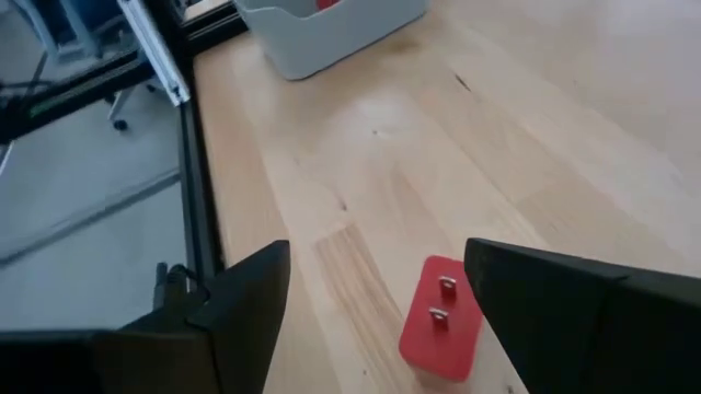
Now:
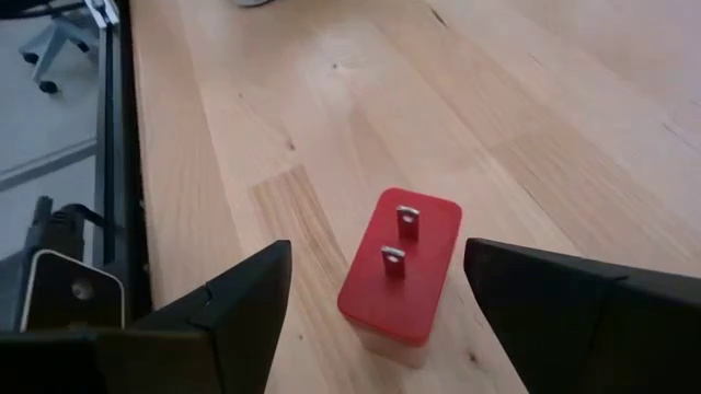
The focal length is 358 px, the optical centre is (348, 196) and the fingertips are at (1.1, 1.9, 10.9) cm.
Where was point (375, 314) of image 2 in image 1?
[426, 356]
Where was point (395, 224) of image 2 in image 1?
[438, 286]
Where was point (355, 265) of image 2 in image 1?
[409, 319]
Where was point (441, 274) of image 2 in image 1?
[476, 324]
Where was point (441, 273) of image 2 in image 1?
[476, 323]
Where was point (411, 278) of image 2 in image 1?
[453, 330]
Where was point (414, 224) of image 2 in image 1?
[453, 289]
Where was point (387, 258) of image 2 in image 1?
[434, 316]
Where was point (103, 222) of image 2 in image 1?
[196, 276]
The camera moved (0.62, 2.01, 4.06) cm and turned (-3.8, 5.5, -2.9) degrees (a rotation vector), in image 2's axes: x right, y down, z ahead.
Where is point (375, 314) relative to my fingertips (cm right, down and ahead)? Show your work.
Same point in image 1: (426, 356)
Lens distortion: small, but the parallax is too slight for a reliable depth
Depth by eye ≈ 10.0 cm
Right of the camera = (x − centre x) × depth / focal length = (375 − 348) × 10.0 / 358 = 0.8 cm
Down from the camera = (y − centre y) × depth / focal length = (314 − 196) × 10.0 / 358 = 3.3 cm
Offset = (right, down, depth) − fingertips = (0.8, 3.3, 10.0) − (1.1, 1.9, 10.9) = (-0.3, 1.4, -0.9) cm
Between the fingers? maybe
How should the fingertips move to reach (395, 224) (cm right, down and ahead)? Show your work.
Same point in image 1: (438, 286)
Lens distortion: small
Without the rotation = (438, 286) rotated by (3.8, -5.5, 2.9) degrees = (397, 263)
Shift in y = 263 − 224 = 39 px
Pixels from centre = 263 − 196 = 67 px
Depth = (focal length × move down − pixels from centre × move ahead) / shift = (358 × 2.01 − 67 × 4.06) / 39 = (719.58 − 272.02) / 39 = 447.56 / 39 = 11.5 cm
Right of the camera = (x − centre x) × depth / focal length = (395 − 348) × 11.5 / 358 = 1.5 cm
Down from the camera = (y − centre y) × depth / focal length = (224 − 196) × 11.5 / 358 = 0.9 cm
Offset = (right, down, depth) − fingertips = (1.5, 0.9, 11.5) − (1.1, 1.9, 10.9) = (0.4, -1.0, 0.6) cm
Between the fingers? maybe
